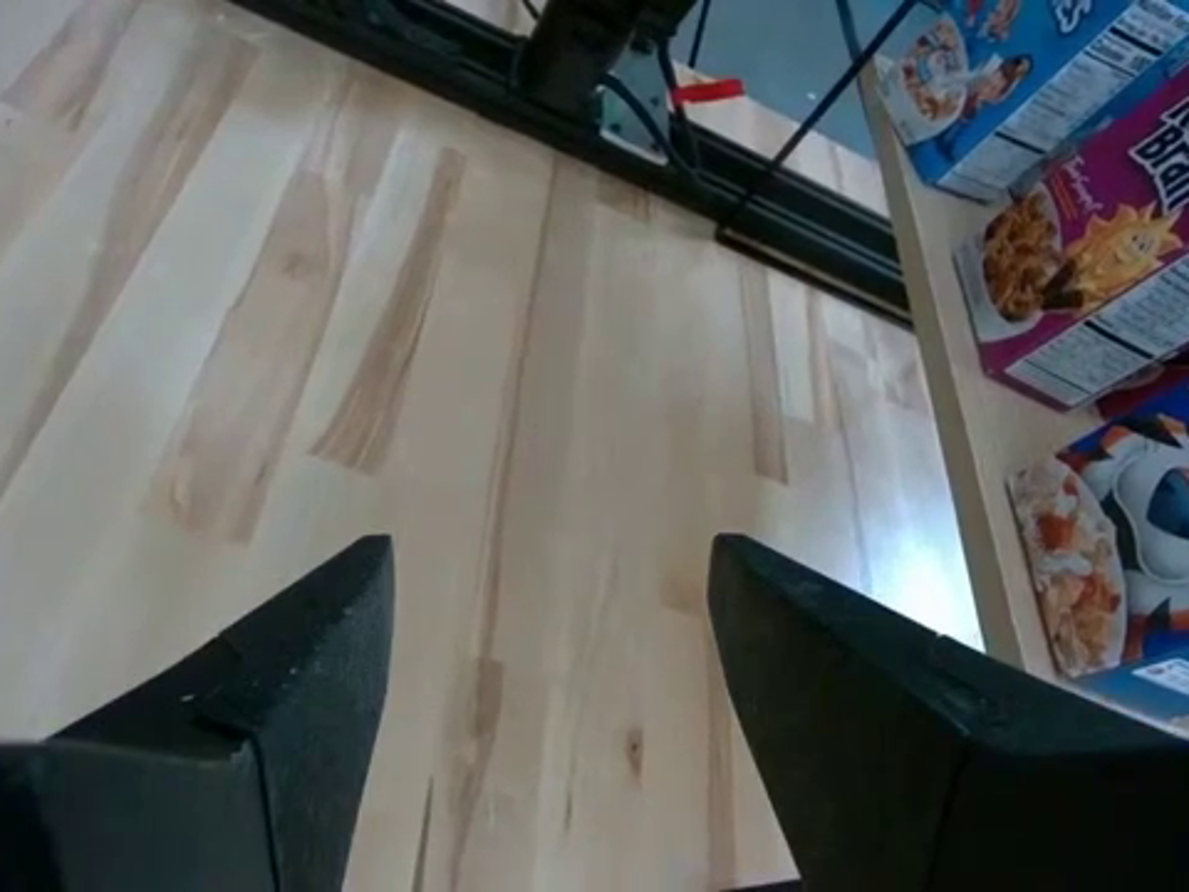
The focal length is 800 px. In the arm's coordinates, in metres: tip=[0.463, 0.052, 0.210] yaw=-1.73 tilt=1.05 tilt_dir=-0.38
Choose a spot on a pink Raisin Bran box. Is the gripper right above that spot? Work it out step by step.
Pink Raisin Bran box: at (1135, 251)
Spot straight below the gripper: (301, 847)
Gap right in the picture ≈ 0.214 m
Gap up in the picture ≈ 0.158 m
Picture right, in the arm's axes = (cos(yaw), sin(yaw)) = (cos(-1.73), sin(-1.73)) = (-0.159, -0.987)
Picture up, in the arm's axes = (-sin(yaw), cos(yaw)) = (0.987, -0.159)
Move = gap right × picture right + gap up × picture up = 0.214 × (-0.159, -0.987) + 0.158 × (0.987, -0.159) = (0.122, -0.236) m
Target = tip + move = (0.463, 0.052) + (0.122, -0.236) = (0.585, -0.184) m
Length of the move = √(0.122² + (-0.236)²) = 0.266 m
Lined up (within 0.02 m)? 0.266 ≥ 0.02, so no
